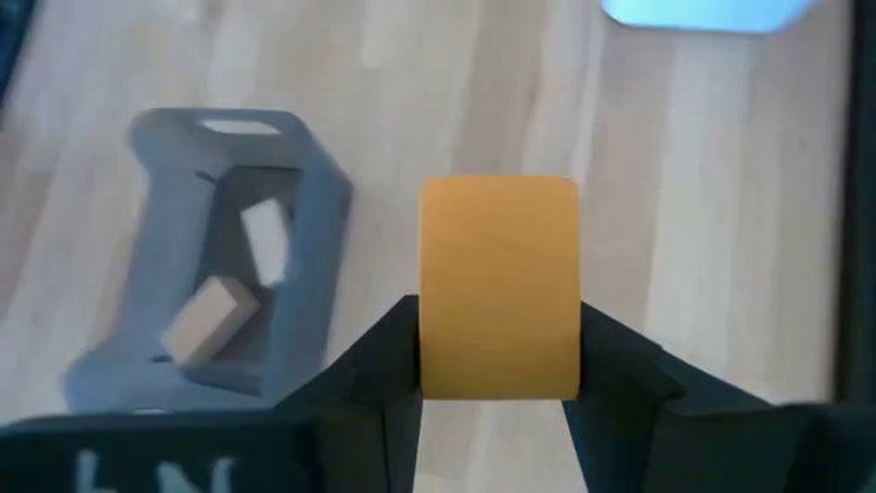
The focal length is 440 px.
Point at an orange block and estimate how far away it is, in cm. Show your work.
Location: (500, 278)
Edges: (499, 177), (499, 399)
Size in the image = 399 - 177 = 222 px
Real size ~ 4.4 cm
Depth = focal length * real size / size in the image = 440 * 4.4 / 222 = 8.7 cm
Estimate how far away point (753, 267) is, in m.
0.268
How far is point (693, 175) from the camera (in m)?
0.286
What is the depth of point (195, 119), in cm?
29.6
